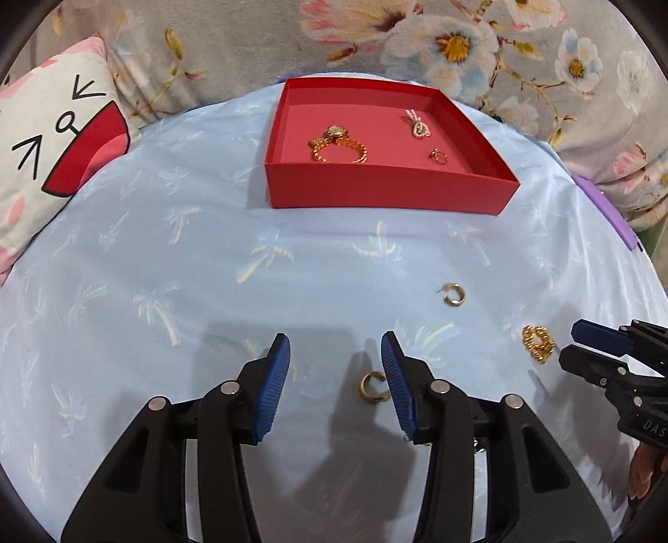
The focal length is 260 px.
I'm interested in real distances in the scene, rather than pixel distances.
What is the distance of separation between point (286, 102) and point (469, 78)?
0.347 meters

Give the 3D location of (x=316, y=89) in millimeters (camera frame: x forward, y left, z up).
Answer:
(315, 27, 273)

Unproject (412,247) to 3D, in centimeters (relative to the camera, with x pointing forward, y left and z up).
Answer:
(19.5, -6.2, 1.9)

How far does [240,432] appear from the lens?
0.061 meters

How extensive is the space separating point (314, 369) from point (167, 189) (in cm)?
24.2

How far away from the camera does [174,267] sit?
167 mm

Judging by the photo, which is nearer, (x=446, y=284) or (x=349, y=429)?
(x=349, y=429)

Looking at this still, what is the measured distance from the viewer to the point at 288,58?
1.037 ft

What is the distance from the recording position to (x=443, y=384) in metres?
0.074

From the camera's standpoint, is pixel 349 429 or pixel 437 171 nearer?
pixel 349 429

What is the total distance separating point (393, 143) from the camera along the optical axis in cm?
28.6

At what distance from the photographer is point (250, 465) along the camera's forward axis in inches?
3.69

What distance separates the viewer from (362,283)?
17.0cm

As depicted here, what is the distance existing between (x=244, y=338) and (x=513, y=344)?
178mm

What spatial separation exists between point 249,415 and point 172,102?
1.737 ft

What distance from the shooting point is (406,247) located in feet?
0.639

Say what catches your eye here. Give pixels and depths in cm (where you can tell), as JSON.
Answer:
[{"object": "pearl brooch", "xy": [418, 123], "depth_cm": 30.3}, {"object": "red box", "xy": [388, 188], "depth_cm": 20.2}, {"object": "gold watch", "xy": [339, 146], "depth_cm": 27.2}, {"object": "blue palm-print cloth", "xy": [209, 272], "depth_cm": 16.7}, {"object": "small ring", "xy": [439, 157]}, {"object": "gold ear cuff", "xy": [372, 387], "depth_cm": 12.6}]
